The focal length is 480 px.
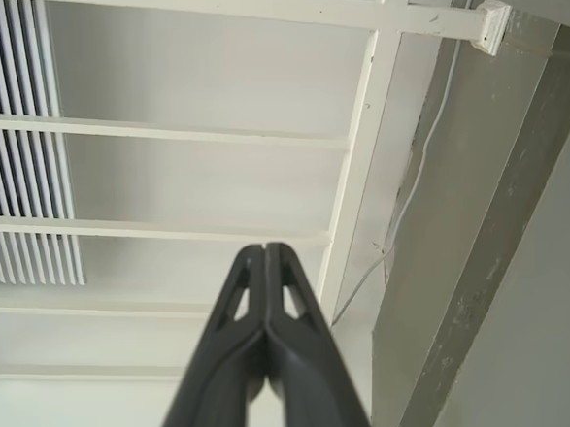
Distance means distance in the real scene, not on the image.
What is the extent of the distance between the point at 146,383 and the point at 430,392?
607 mm

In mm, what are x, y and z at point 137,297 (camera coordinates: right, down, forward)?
(-352, 202, 1111)

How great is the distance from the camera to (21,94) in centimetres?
75.9

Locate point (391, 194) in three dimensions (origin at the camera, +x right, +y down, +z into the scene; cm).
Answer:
(23.7, -4.1, 108.7)

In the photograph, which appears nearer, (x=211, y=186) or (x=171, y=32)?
(x=171, y=32)

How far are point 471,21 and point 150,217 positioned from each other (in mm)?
750

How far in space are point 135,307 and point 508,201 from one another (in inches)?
26.57

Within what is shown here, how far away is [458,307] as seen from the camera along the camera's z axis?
0.808 m

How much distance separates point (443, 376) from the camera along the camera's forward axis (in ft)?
2.942

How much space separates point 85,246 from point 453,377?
821 millimetres

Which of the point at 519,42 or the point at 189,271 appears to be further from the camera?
the point at 189,271

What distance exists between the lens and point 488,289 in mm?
791

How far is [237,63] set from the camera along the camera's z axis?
933mm

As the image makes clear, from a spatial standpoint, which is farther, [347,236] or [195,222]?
[195,222]

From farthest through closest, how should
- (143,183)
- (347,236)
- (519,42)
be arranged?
1. (143,183)
2. (347,236)
3. (519,42)

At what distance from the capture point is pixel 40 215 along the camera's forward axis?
0.855m

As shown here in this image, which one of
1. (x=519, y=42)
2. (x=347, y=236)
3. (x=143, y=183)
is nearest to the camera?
(x=519, y=42)

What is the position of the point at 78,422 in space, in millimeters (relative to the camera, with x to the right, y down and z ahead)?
(-455, 462, 1006)

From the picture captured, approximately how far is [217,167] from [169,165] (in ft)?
0.340

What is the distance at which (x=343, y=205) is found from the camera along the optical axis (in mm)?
836

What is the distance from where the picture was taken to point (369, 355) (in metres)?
1.157

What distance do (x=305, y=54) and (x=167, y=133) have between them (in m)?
0.351

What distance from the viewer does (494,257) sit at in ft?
2.489
